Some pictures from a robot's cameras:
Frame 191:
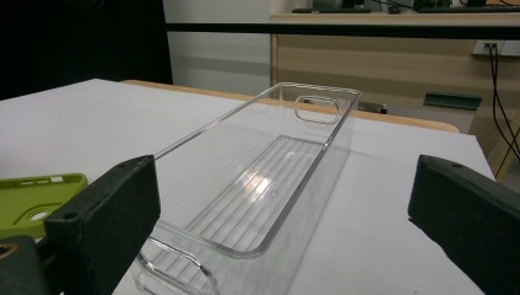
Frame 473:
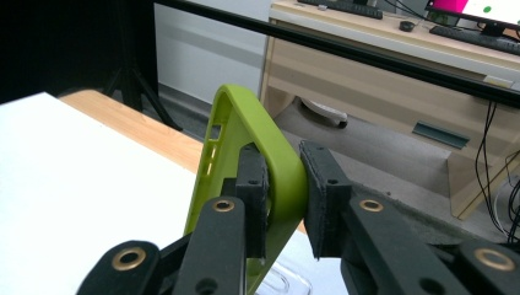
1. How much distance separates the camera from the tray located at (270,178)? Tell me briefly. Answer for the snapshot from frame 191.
Close to 27.4 centimeters.
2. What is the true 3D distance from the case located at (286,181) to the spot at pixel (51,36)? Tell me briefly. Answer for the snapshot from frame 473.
approx 153.4 centimeters
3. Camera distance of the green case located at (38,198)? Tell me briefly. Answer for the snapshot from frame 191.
Around 24.6 centimeters.
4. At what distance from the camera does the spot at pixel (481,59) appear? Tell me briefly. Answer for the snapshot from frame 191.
Looks like 111.5 centimeters.
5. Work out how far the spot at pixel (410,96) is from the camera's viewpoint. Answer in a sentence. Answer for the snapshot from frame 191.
The spot at pixel (410,96) sits about 130.6 centimeters away.
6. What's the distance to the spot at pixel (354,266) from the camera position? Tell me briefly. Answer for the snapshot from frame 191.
Estimated at 17.9 centimeters.
